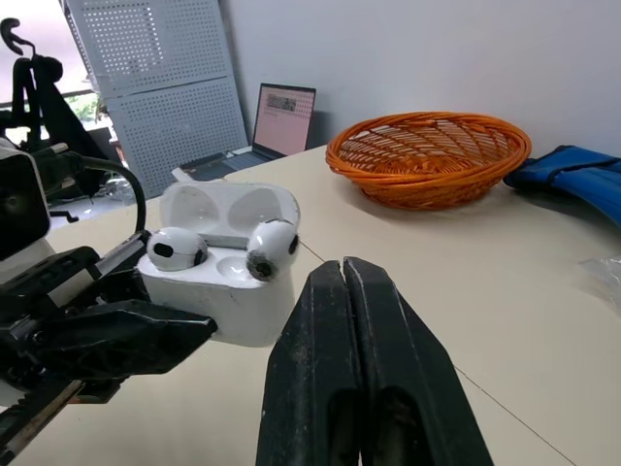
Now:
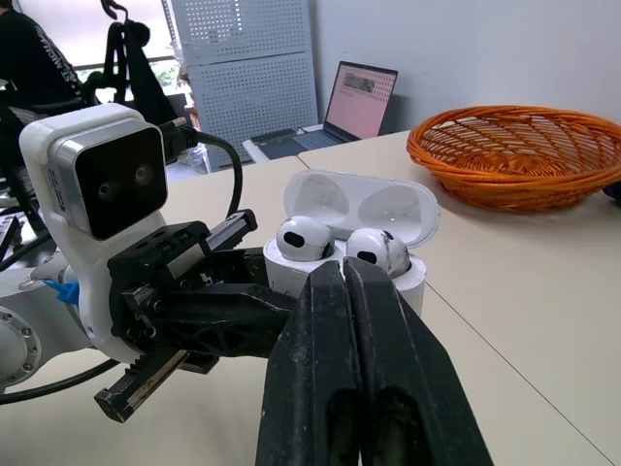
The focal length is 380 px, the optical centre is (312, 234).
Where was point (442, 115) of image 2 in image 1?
[357, 125]
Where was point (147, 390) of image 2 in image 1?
[32, 431]
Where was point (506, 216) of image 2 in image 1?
[423, 213]
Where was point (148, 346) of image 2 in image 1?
[36, 382]
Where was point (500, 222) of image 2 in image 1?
[418, 220]
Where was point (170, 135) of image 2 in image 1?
[48, 161]
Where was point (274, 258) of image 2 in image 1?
[148, 271]
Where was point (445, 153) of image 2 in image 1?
[364, 161]
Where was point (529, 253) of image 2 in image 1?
[445, 245]
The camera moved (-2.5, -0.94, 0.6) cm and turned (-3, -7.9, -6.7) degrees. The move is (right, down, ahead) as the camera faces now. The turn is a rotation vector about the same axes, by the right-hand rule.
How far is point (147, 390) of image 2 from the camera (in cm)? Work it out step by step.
In image 1: (32, 431)
Lens distortion: small
With the camera's turn undone = (32, 431) rotated by (3, 7.9, 6.7) degrees = (94, 364)
Shift in x = 94 - 147 = -53 px
Pixels from centre = 94 - 312 = -218 px
Depth = (focal length * move right - pixels from centre * move ahead) / shift = (380 * (-2.5) - (-218) * 0.6) / (-53) = (-950 - (-130.8)) / (-53) = -819.2 / (-53) = 15.5 cm
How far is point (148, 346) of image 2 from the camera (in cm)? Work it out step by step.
In image 1: (36, 382)
Lens distortion: small
With the camera's turn undone = (36, 382) rotated by (3, 7.9, 6.7) degrees = (100, 321)
Shift in x = 100 - 148 = -48 px
Pixels from centre = 100 - 312 = -212 px
Depth = (focal length * move right - pixels from centre * move ahead) / shift = (380 * (-2.5) - (-212) * 0.6) / (-48) = (-950 - (-127.2)) / (-48) = -822.8 / (-48) = 17.1 cm
